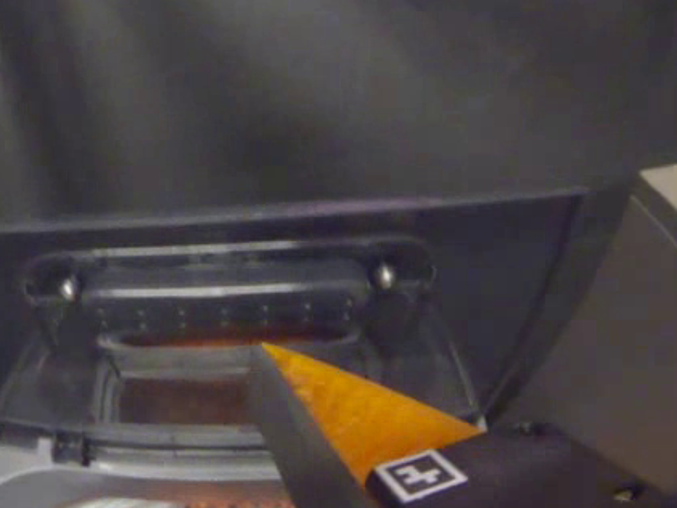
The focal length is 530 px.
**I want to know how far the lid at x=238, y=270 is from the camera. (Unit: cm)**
22.6 cm

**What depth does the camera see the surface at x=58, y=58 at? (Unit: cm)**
35.1 cm

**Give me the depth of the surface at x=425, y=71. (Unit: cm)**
42.3 cm

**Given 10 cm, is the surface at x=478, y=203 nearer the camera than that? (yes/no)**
No

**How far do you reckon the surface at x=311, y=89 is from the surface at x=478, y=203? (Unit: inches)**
9.5 in

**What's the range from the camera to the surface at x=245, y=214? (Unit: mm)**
218 mm

